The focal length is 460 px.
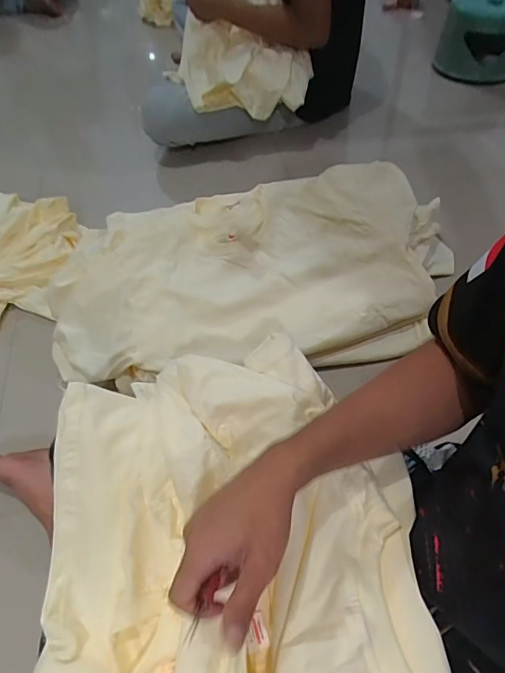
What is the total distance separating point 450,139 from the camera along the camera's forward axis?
3.771ft

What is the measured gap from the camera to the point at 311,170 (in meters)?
1.241

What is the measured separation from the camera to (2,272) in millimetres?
871

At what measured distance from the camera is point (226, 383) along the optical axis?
51.4 cm

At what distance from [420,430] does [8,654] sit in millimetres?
530

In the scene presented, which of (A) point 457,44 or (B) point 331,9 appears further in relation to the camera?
(A) point 457,44

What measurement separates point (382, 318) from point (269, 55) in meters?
0.708

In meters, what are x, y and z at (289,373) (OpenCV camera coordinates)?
(0.041, 0.042, 0.517)

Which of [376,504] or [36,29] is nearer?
[376,504]

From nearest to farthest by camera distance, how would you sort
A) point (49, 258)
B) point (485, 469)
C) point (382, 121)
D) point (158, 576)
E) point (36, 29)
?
point (485, 469), point (158, 576), point (49, 258), point (382, 121), point (36, 29)

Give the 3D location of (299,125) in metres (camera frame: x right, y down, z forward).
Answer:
(0.120, -0.537, 1.181)

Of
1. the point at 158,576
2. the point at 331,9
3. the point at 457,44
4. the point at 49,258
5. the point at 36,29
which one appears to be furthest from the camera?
the point at 36,29

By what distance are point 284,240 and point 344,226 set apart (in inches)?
4.20

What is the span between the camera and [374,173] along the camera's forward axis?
0.837 meters

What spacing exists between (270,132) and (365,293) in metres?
0.607

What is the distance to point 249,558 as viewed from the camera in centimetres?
35.4

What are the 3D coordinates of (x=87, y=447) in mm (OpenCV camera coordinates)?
(-175, 118, 489)

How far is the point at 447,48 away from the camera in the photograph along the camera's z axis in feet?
4.122

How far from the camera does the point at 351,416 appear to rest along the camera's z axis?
0.418 metres

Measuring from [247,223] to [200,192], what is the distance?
0.552 metres

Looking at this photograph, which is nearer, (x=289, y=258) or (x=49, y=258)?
(x=289, y=258)

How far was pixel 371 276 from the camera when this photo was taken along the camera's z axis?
77.1 cm

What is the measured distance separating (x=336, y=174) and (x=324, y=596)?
675 mm
